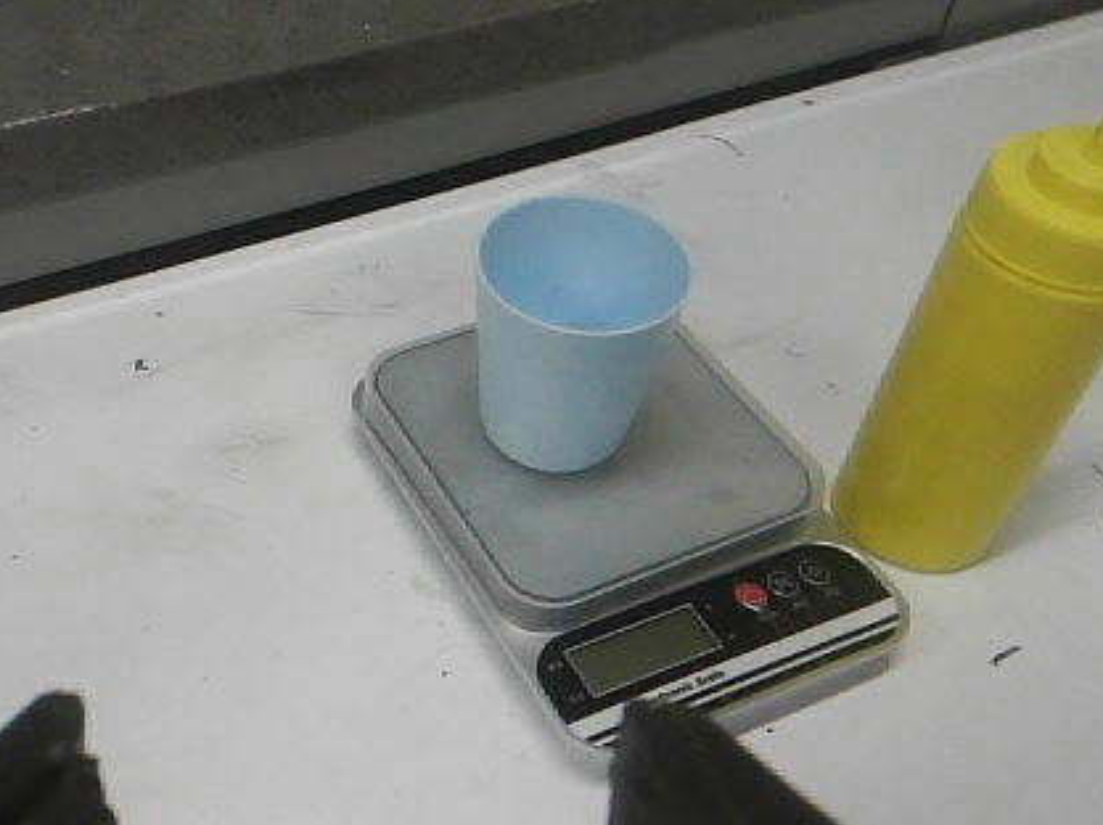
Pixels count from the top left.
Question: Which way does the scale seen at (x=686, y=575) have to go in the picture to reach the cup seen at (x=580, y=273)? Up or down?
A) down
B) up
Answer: B

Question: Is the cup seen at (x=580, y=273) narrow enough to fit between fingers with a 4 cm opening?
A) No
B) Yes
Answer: A

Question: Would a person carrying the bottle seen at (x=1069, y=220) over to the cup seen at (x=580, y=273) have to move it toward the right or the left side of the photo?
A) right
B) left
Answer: B

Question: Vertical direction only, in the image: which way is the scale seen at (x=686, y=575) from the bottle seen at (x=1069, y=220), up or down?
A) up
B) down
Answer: B

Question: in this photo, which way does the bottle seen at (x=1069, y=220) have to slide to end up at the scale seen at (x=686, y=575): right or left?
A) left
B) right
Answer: A

